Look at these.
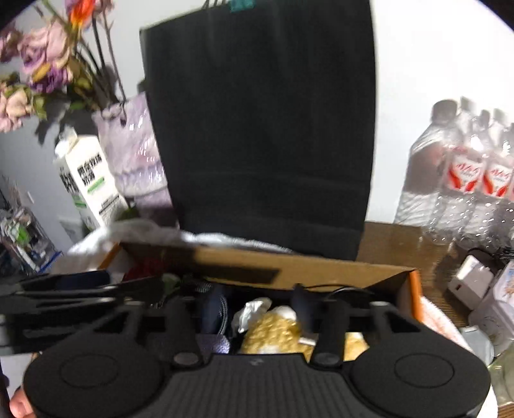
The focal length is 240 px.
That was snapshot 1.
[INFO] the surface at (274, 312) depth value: 168 mm
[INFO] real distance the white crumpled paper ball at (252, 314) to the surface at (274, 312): 23 mm
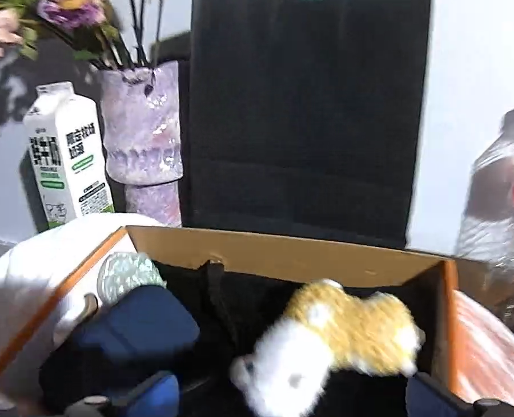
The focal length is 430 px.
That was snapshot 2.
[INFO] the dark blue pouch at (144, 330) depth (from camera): 317 mm
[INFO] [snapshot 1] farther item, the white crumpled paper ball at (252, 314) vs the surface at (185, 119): The surface at (185, 119)
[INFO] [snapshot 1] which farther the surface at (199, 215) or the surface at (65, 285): The surface at (199, 215)
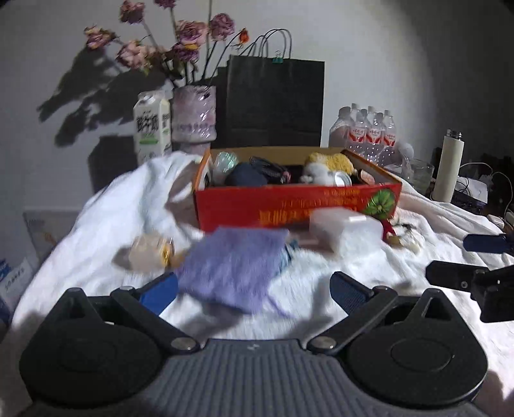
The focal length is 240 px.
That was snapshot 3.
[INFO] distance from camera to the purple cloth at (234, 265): 227 mm
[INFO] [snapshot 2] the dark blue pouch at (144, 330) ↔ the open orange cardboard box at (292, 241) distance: 150 mm
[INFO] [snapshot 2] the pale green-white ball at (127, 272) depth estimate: 370 mm
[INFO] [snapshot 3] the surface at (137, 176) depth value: 390 mm
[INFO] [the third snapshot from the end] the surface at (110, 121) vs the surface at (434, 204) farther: The surface at (434, 204)
